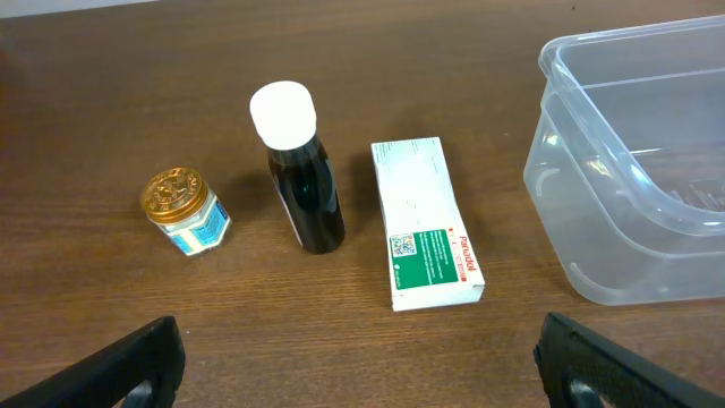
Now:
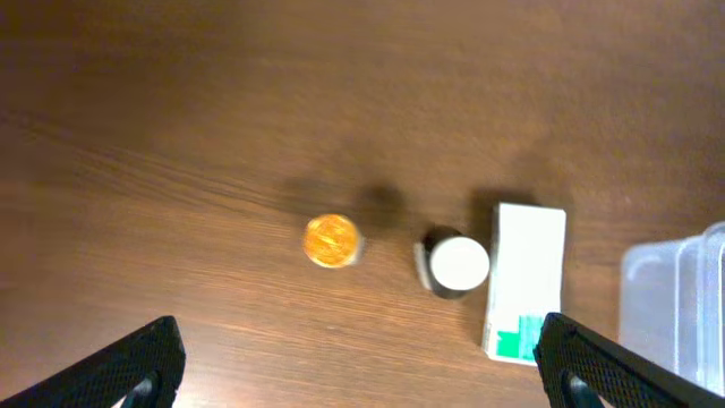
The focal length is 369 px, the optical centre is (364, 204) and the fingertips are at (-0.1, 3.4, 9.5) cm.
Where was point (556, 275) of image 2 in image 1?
[447, 189]
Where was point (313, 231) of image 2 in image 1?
[150, 187]
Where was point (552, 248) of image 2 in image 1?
[433, 166]
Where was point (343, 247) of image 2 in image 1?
[183, 193]
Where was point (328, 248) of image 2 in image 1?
[169, 197]
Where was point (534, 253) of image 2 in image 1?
[417, 174]
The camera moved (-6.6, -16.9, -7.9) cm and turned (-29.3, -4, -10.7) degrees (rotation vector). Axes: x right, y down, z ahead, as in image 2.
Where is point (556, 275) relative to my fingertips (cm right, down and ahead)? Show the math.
Same point in image 1: (447, 189)
Lens distortion: small
With the camera's turn undone = (447, 189) rotated by (29.3, 4, 10.7) degrees = (512, -1)
Disparity in y = -1 - 275 = -276 px
Pixels from centre = -1 - 204 = -205 px
Depth = (focal length · move down - pixels from centre · move ahead) / disparity = (369 · (-16.9) - (-205) · (-7.9)) / (-276) = (-6236.1 - 1619.5) / (-276) = -7855.6 / (-276) = 28.5 cm
Right of the camera ≈ 15.0 cm
Down from the camera ≈ 5.5 cm
Offset = (right, down, depth) - fingertips = (15.0, 5.5, 28.5) - (-0.1, 3.4, 9.5) = (15.1, 2.1, 19.0) cm
Would the fingertips close on that exact spot? no
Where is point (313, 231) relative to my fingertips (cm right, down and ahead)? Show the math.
Same point in image 1: (150, 187)
Lens distortion: small
With the camera's turn undone = (150, 187) rotated by (29.3, 4, 10.7) degrees = (171, -68)
Disparity in y = -68 - 231 = -299 px
Pixels from centre = -68 - 204 = -272 px
Depth = (focal length · move down - pixels from centre · move ahead) / disparity = (369 · (-16.9) - (-272) · (-7.9)) / (-299) = (-6236.1 - 2148.8) / (-299) = -8384.9 / (-299) = 28.0 cm
Right of the camera = (x - centre x) · depth / focal length = (313 - 364) · 28.0 / 369 = -3.9 cm
Down from the camera = (y - centre y) · depth / focal length = (231 - 204) · 28.0 / 369 = 2.0 cm
Offset = (right, down, depth) - fingertips = (-3.9, 2.0, 28.0) - (-0.1, 3.4, 9.5) = (-3.8, -1.4, 18.5) cm
Would the fingertips close on that exact spot? no
